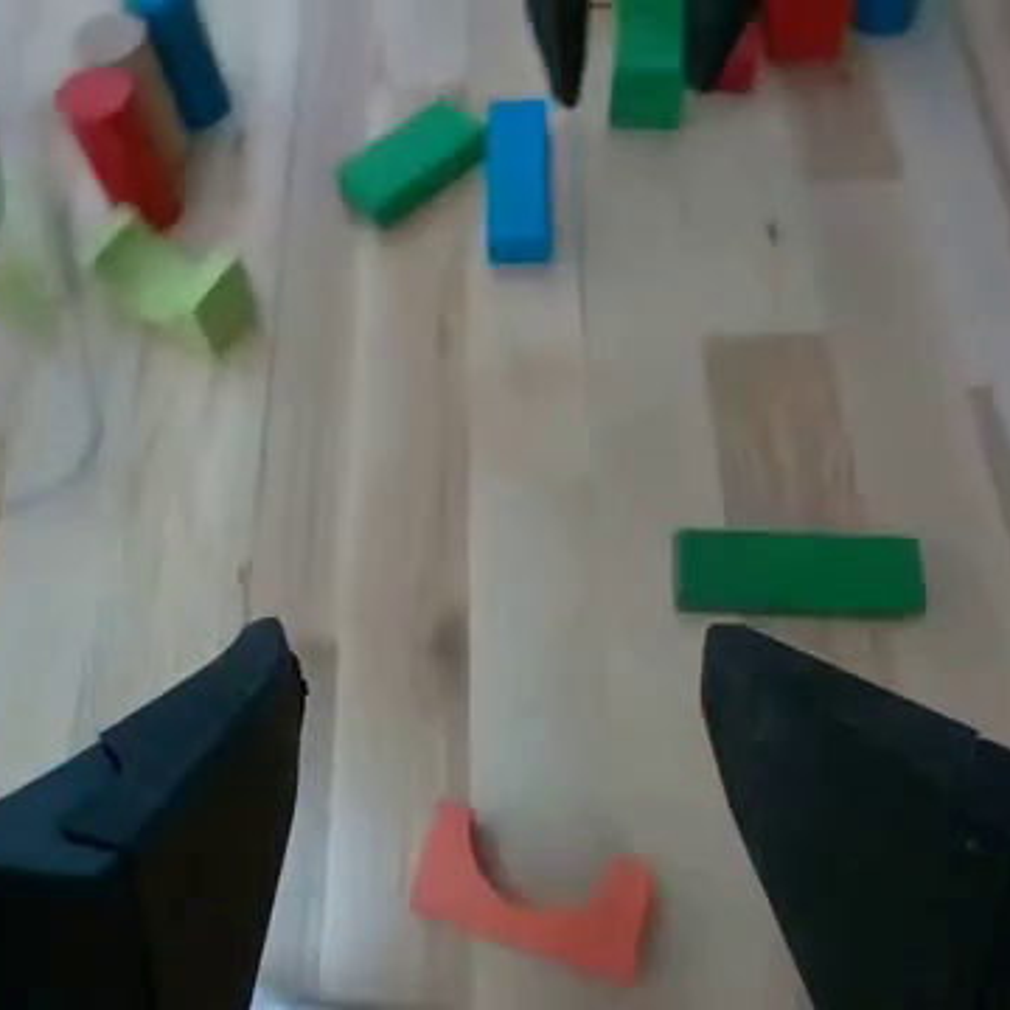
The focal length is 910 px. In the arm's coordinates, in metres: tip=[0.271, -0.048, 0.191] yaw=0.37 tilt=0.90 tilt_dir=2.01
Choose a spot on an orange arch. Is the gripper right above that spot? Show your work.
Orange arch: pixel (542, 930)
Spot straight below the gripper: (513, 888)
Error right in the image ≈ 0.007 m
Error up in the image ≈ -0.010 m
Image right, in the arm's axes = (cos(yaw), sin(yaw)) = (cos(0.37), sin(0.37)) = (0.932, 0.362)
Image up, in the arm's axes = (-sin(yaw), cos(yaw)) = (-0.362, 0.932)
Move = error right * image right + error up * image up = 0.007 * (0.932, 0.362) + (-0.010) * (-0.362, 0.932) = (0.010, -0.007) m
Target = tip + move = (0.271, -0.048) + (0.010, -0.007) = (0.281, -0.055) m
Length of the move = sqrt(0.010^2 + (-0.007)^2) = 0.012 m
Lined up (within 0.02 m)? 0.012 < 0.02, so yes
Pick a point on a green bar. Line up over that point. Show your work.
Green bar: pixel (800, 573)
Spot straight below the gripper: (513, 888)
Error right in the image ≈ 0.095 m
Error up in the image ≈ 0.092 m
Image right, in the arm's axes = (cos(yaw), sin(yaw)) = (cos(0.37), sin(0.37)) = (0.932, 0.362)
Image up, in the arm's axes = (-sin(yaw), cos(yaw)) = (-0.362, 0.932)
Move = error right * image right + error up * image up = 0.095 * (0.932, 0.362) + 0.092 * (-0.362, 0.932) = (0.055, 0.120) m
Target = tip + move = (0.271, -0.048) + (0.055, 0.120) = (0.326, 0.072) m
Length of the move = sqrt(0.055^2 + 0.120^2) = 0.132 m
Lined up before moving (within 0.02 m)? 0.132 >= 0.02, so no
